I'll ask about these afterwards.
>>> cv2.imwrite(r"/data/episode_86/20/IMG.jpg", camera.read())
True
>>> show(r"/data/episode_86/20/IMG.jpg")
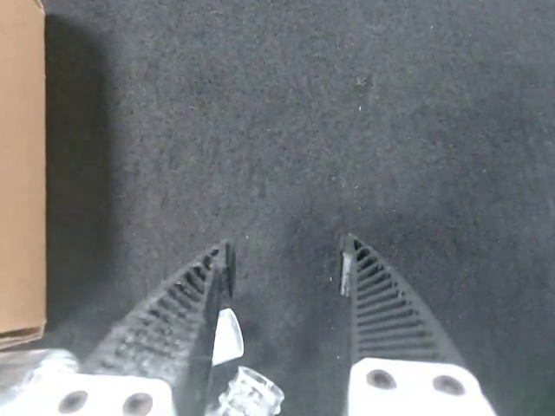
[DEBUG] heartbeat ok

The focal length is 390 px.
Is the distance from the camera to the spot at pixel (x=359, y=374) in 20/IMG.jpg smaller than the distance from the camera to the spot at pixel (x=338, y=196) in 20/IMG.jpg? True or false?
True.

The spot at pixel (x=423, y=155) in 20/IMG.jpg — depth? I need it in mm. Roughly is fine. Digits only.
183

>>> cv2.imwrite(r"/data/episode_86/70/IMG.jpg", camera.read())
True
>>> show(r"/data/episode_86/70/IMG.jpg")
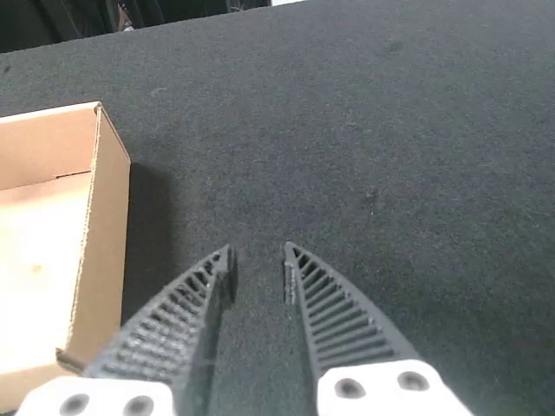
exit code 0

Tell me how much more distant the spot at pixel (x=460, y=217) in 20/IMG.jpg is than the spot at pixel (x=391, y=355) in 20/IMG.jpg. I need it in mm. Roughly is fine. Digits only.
86

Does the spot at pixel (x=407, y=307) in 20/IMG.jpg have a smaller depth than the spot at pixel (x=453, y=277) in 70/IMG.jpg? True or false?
True.

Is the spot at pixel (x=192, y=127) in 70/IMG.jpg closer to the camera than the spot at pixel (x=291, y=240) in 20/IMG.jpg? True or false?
False.

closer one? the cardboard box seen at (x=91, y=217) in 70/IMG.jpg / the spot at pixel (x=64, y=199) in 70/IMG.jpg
cardboard box seen at (x=91, y=217) in 70/IMG.jpg

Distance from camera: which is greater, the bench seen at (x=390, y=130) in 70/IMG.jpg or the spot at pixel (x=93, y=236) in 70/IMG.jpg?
bench seen at (x=390, y=130) in 70/IMG.jpg

